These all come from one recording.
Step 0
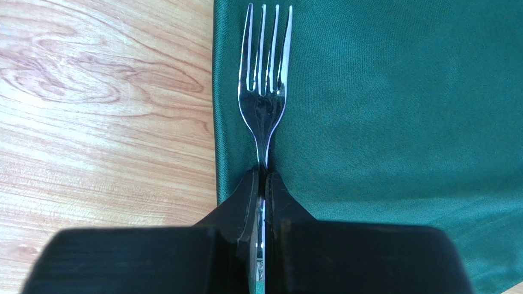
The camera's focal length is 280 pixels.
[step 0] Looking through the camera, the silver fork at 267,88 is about 133 mm away.
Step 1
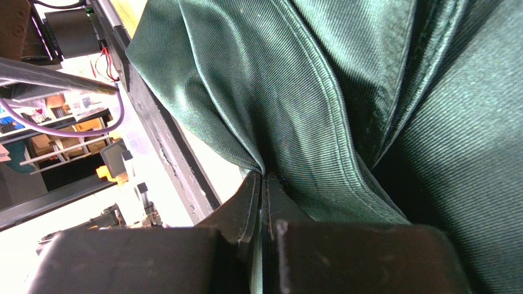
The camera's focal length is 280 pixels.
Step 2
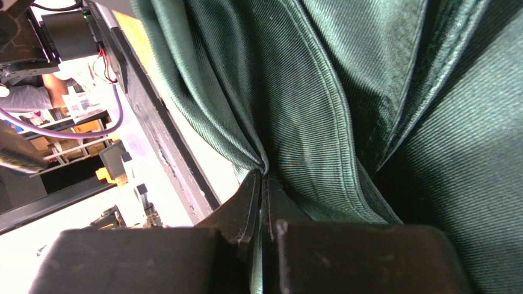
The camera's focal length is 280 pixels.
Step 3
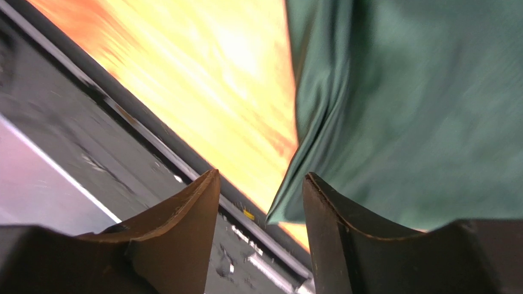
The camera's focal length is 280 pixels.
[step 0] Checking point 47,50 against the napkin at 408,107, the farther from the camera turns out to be the napkin at 408,107.
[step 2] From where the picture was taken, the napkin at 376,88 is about 81 mm away.
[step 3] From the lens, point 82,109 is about 275 mm away.
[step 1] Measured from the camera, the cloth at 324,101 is 96 mm away.
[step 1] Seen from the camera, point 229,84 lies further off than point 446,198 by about 50 mm.
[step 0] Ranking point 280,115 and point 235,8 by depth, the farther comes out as point 280,115.
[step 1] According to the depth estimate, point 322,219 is 121 mm from the camera.
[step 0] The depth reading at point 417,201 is 177 mm.
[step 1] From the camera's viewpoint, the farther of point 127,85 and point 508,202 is point 127,85.
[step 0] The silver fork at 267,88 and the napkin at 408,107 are 79 mm apart.
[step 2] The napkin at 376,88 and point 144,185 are 811 mm apart.
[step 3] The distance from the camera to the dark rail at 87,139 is 289 mm.
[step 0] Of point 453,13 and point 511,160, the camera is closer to point 453,13.
